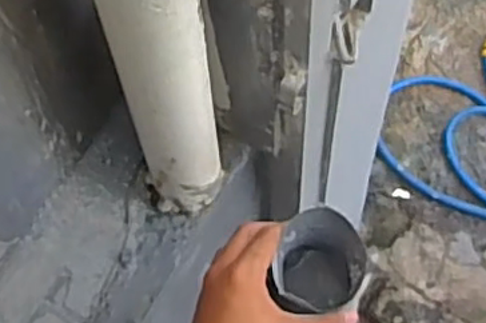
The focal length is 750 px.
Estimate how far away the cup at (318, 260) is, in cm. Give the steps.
Endpoints: (319, 205), (319, 315)
True size ≈ 8.6 cm
Apparent size = 315 - 205 = 110 px
Distance = focal length * true size / apparent size = 750 * 8.6 / 110 = 58.6 cm
